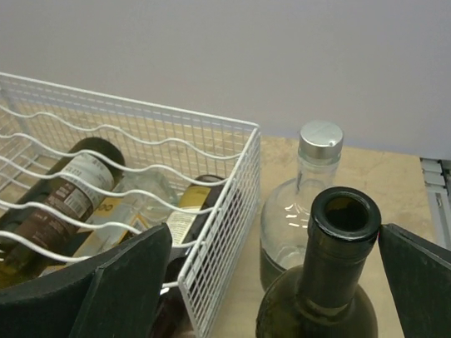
Question: how much left or right till im lined up with the wine bottle at (0, 263)
A rough figure will do. Reply in plain English.
Answer: Something like 282 millimeters to the left.

Question: How far forward, along the gripper's axis, is the wine bottle at (0, 263) from the tips of the jaws? A rough figure will do. Reply in plain English.
Answer: Estimated 107 millimeters.

